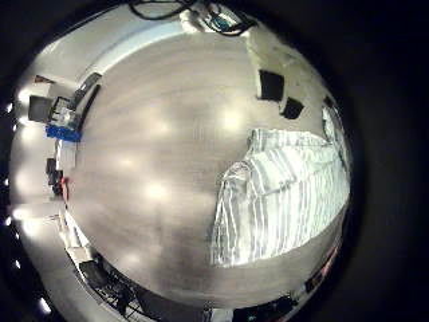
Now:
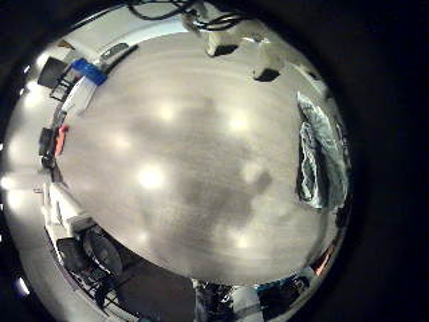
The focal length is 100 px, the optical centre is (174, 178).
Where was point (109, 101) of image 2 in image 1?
[86, 168]
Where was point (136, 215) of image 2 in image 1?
[123, 260]
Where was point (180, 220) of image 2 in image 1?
[145, 268]
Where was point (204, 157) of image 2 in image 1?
[148, 237]
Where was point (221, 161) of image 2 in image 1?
[159, 241]
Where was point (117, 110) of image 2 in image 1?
[93, 182]
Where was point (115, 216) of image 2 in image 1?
[114, 258]
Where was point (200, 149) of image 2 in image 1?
[144, 231]
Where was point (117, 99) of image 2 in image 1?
[90, 169]
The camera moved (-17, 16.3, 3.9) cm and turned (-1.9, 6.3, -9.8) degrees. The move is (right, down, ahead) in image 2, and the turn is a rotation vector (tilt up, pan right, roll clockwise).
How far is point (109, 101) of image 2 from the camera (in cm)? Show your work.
Match in image 1: (86, 168)
Lens distortion: too large to triangulate
Depth: about 27.0 cm
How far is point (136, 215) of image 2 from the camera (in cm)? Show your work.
Match in image 1: (123, 260)
Lens distortion: too large to triangulate
Depth: about 21.6 cm
